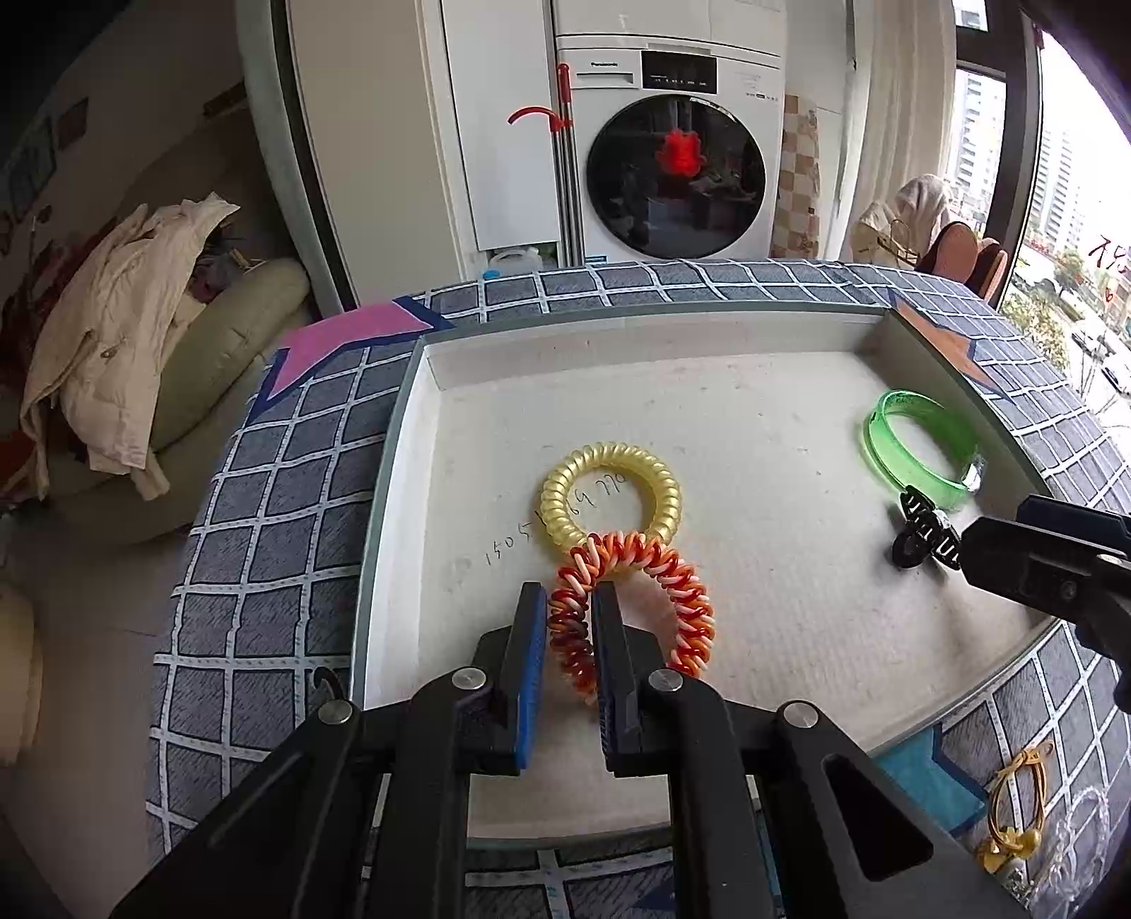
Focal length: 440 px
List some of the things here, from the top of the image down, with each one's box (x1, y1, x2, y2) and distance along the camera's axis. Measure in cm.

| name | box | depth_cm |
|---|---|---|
| white shallow box | [351, 303, 1051, 839] | 19.6 |
| yellow spiral hair tie | [539, 442, 681, 554] | 15.8 |
| black hair clip | [891, 486, 961, 570] | 12.8 |

